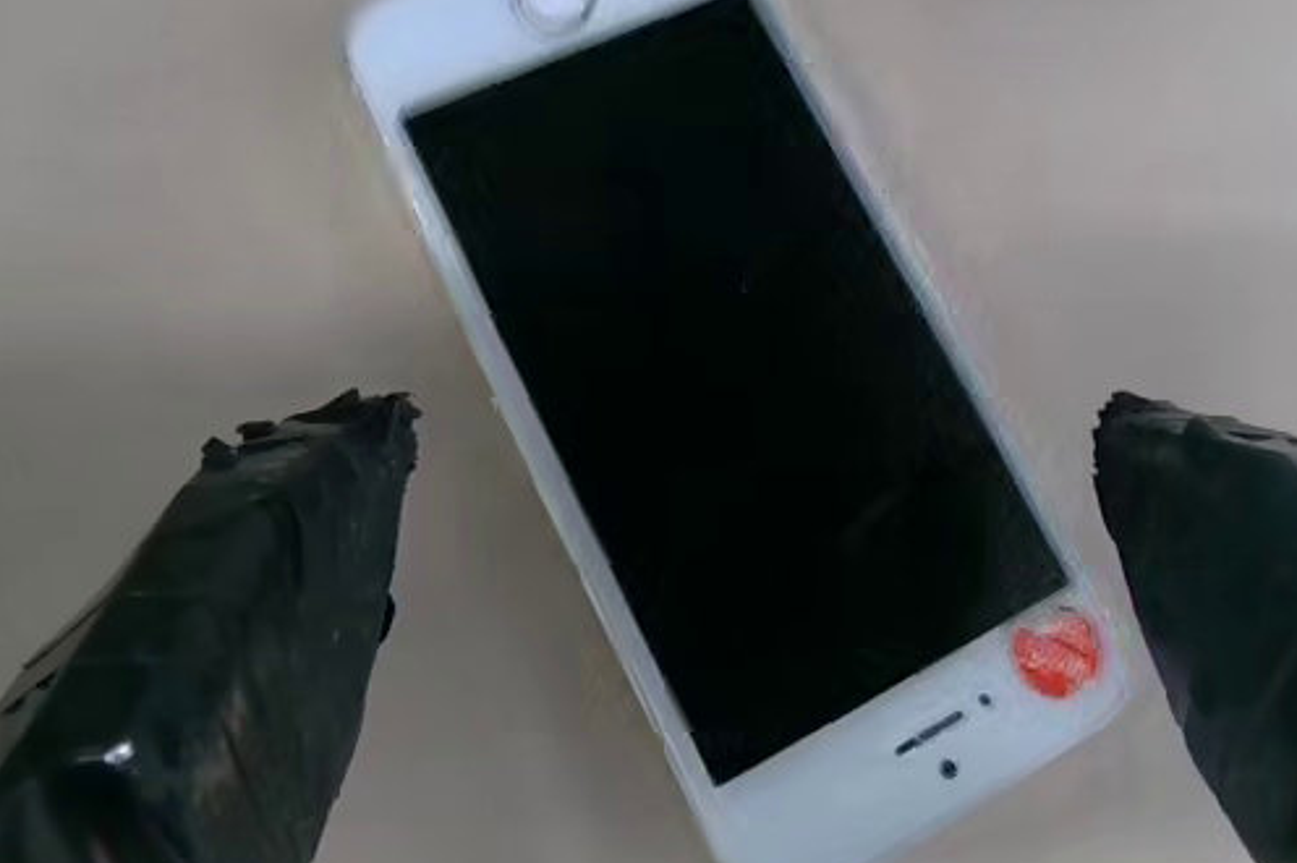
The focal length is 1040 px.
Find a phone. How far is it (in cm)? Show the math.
Pixel: (728, 372)
Opposite edges: (533, 478), (931, 279)
Size in the image = √((931 - 533)² + (478 - 279)²) = 445 px
True size ≈ 5.4 cm
Depth = focal length × true size / size in the image = 1040 × 5.4 / 445 = 12.6 cm
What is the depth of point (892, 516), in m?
0.117
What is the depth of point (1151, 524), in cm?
8.6
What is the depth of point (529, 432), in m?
0.118
